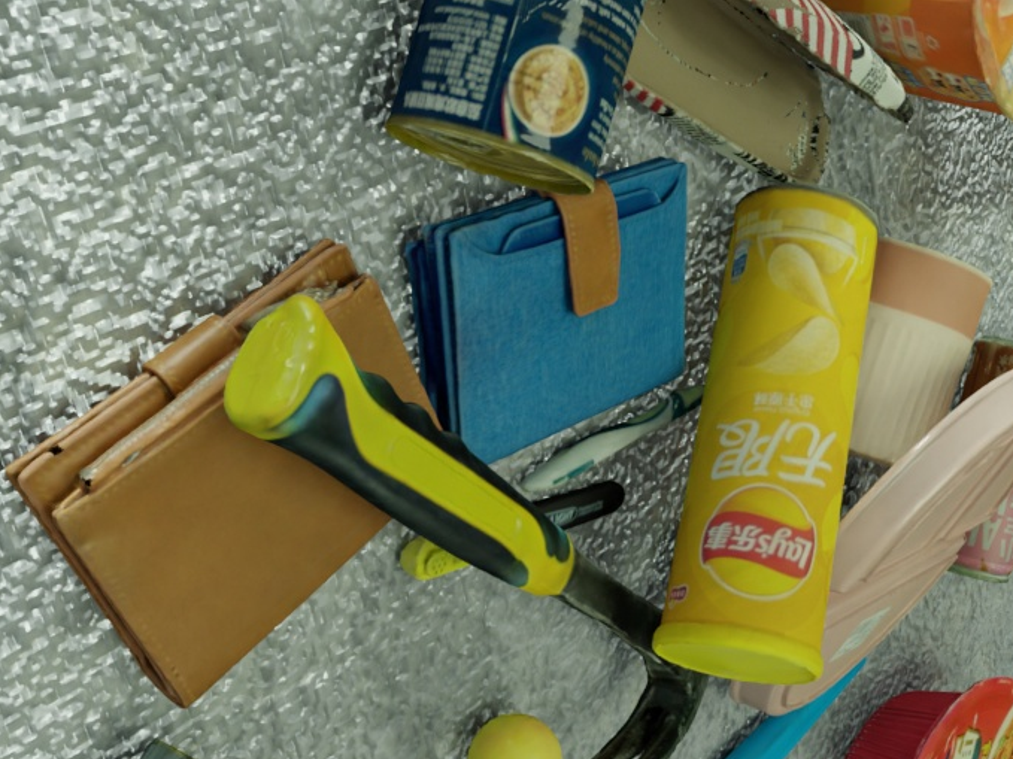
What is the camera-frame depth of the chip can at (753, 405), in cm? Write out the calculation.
Opposite edges: (797, 187), (734, 680)
True size parallel to the image plane ≈ 21.8 cm
Size in the image = √((797 - 734)² + (680 - 187)²) = 497 px
Focal length ≈ 1370 px
Depth = focal length × true size / size in the image = 1370 × 21.8 / 497 = 60.1 cm
